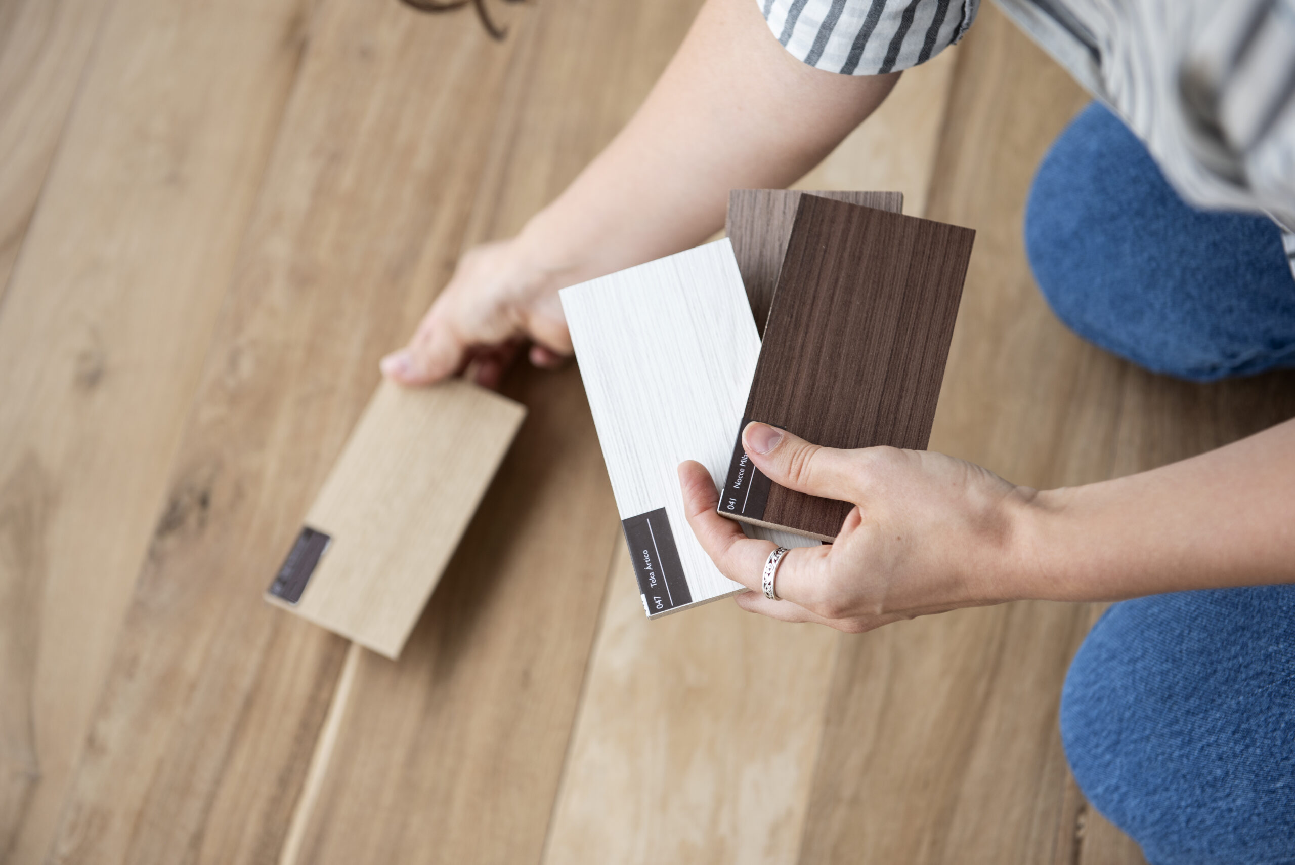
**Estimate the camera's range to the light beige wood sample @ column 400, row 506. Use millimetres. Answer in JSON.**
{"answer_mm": 610}

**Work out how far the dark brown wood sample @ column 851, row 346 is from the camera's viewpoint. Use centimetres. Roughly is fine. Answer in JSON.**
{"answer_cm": 44}

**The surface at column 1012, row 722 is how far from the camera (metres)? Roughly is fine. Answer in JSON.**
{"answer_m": 0.63}

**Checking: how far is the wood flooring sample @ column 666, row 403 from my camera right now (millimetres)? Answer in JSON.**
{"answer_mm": 457}

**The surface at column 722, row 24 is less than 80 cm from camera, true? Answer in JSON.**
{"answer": true}

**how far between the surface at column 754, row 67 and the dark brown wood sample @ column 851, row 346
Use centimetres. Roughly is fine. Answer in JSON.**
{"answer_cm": 13}

